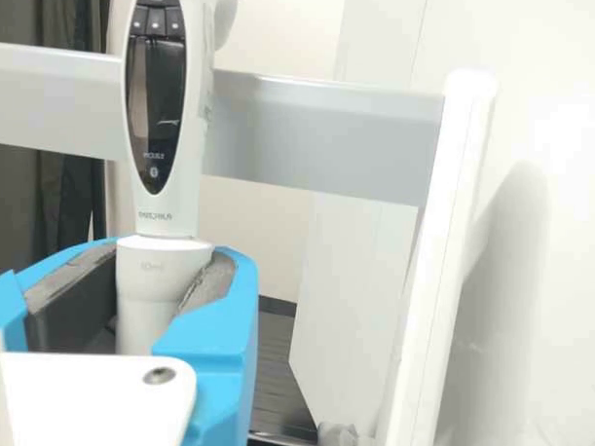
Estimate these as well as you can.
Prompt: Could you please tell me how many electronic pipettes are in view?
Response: There is one electronic pipette in view.

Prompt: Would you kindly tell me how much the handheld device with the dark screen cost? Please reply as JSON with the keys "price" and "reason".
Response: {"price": null, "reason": "The price can't be told from the photo."}

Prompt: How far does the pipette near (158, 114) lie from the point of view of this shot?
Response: 113 mm.

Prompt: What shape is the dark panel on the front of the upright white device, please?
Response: The dark panel is a long oval that tapers to a rounded point at the bottom.

